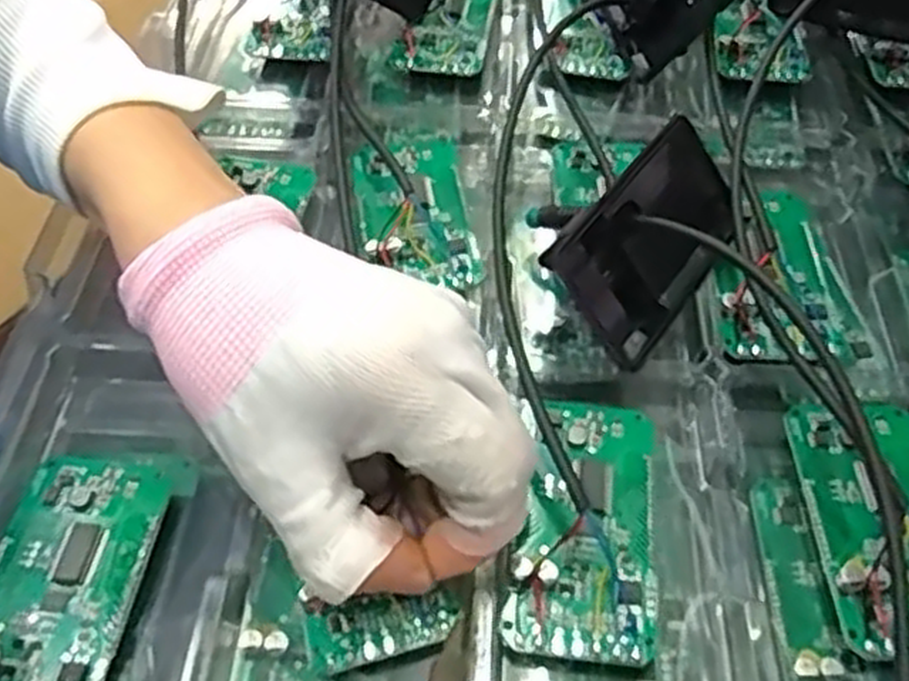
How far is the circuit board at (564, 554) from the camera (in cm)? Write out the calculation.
Endpoints: (599, 405), (575, 665)
True size ≈ 7.3 cm
Size in the image = √((599 - 575)² + (665 - 405)²) = 261 px
Focal length ≈ 890 px
Distance from the camera = focal length · true size / size in the image = 890 · 7.3 / 261 = 24.9 cm
